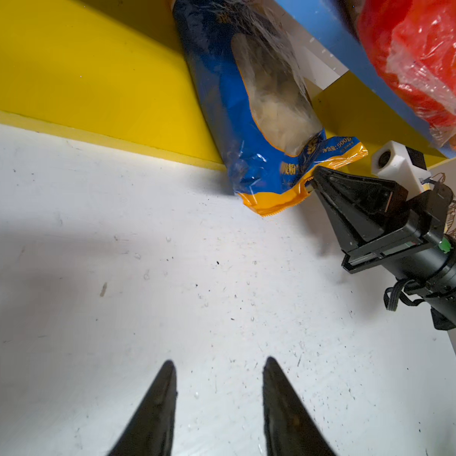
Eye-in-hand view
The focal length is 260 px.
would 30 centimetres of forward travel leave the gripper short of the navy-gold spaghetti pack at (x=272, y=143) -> No
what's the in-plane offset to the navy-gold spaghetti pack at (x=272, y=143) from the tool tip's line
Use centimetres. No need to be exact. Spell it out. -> Right by five centimetres / up by five centimetres
